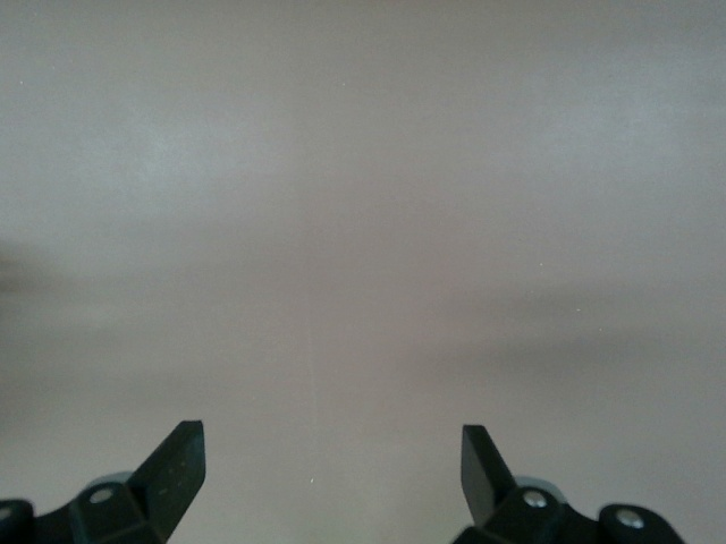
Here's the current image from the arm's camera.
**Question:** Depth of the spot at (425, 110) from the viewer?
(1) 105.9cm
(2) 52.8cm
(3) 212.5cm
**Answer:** (2) 52.8cm

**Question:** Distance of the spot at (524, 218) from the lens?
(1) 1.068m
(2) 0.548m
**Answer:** (2) 0.548m

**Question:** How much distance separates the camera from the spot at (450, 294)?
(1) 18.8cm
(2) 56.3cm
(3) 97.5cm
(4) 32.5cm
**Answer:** (2) 56.3cm

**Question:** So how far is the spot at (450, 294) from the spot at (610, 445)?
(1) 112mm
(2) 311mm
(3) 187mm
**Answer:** (2) 311mm

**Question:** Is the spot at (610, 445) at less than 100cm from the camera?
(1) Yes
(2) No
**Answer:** (1) Yes

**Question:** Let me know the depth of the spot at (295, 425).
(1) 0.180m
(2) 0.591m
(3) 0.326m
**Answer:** (2) 0.591m

